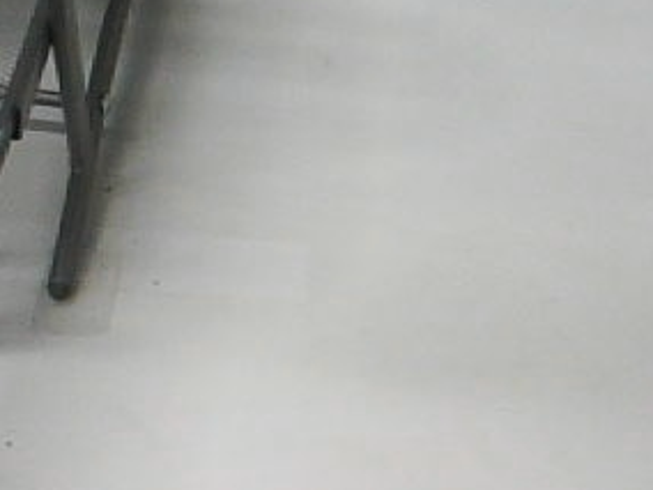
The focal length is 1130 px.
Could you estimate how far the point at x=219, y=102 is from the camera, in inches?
approximately 20.3 inches
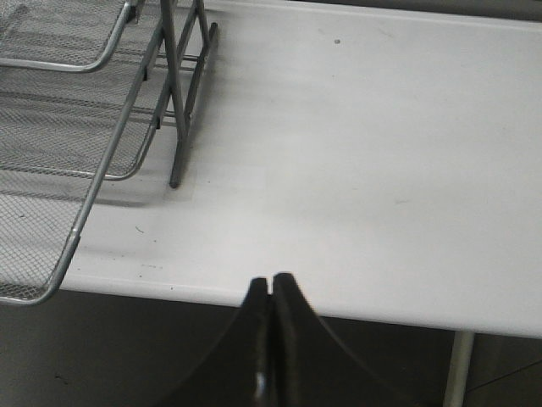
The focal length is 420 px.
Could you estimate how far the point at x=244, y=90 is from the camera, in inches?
approximately 21.1 inches
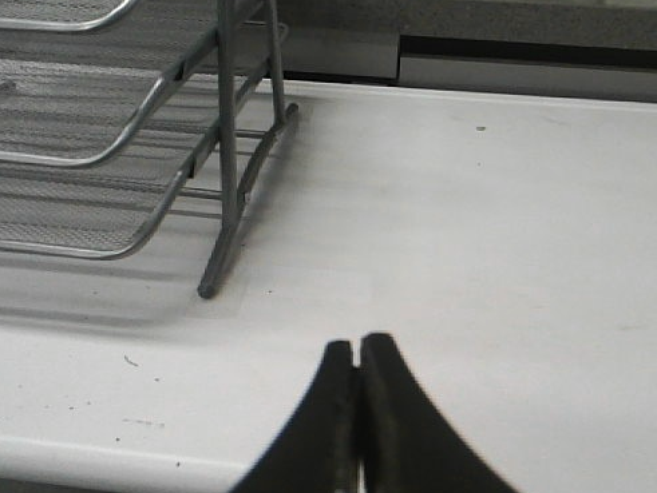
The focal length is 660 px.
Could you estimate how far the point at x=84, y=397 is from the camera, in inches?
approximately 13.1 inches
